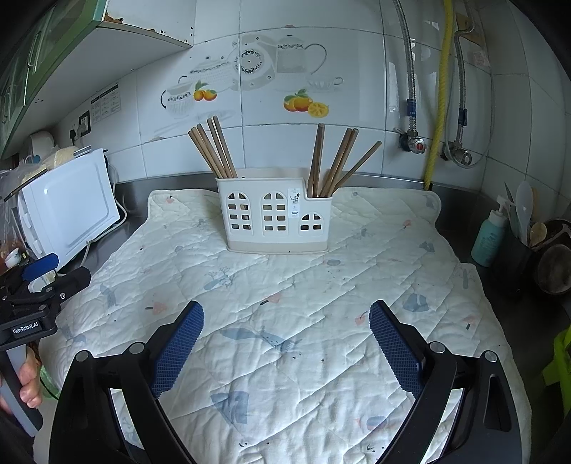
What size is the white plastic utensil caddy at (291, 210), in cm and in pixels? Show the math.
True size ≈ 18.7 cm
Endpoints: (222, 212), (330, 209)
Size in the image = sqrt((330 - 222)^2 + (212 - 209)^2) = 108 px
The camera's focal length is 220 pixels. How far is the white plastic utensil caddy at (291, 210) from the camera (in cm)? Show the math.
Distance from the camera = focal length * true size / size in the image = 220 * 18.7 / 108 = 38.1 cm
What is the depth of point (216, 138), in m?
0.30
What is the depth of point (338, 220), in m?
0.50
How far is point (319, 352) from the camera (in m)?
0.23
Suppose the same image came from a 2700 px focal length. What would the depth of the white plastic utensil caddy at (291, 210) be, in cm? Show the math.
Distance from the camera = focal length * true size / size in the image = 2700 * 18.7 / 108 = 467.5 cm
